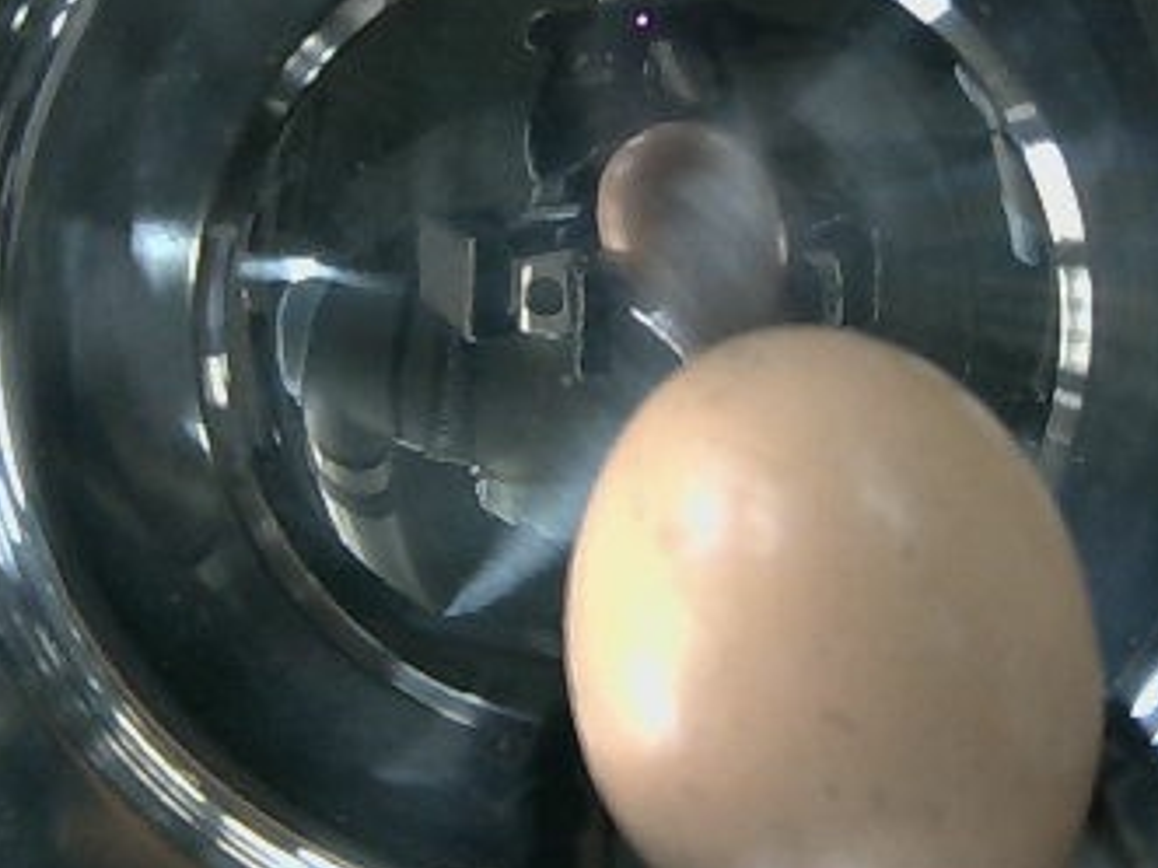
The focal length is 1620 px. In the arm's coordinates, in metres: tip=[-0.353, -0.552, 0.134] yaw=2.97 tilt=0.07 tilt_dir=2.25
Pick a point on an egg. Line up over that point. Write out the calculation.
Egg: pixel (834, 677)
Spot straight below the gripper: (834, 800)
Offset right in the picture ≈ -0.004 m
Offset up in the picture ≈ 0.027 m
Picture right, in the arm's axes = (cos(yaw), sin(yaw)) = (cos(2.97), sin(2.97)) = (-0.985, 0.171)
Picture up, in the arm's axes = (-sin(yaw), cos(yaw)) = (-0.171, -0.985)
Move = offset right × picture right + offset up × picture up = -0.004 × (-0.985, 0.171) + 0.027 × (-0.171, -0.985) = (-0.001, -0.027) m
New position = tip + move = (-0.353, -0.552) + (-0.001, -0.027) = (-0.354, -0.579) m
Distance to move = √((-0.001)² + (-0.027)²) = 0.027 m
Lined up before moving (within 0.02 m)? 0.027 ≥ 0.02, so no
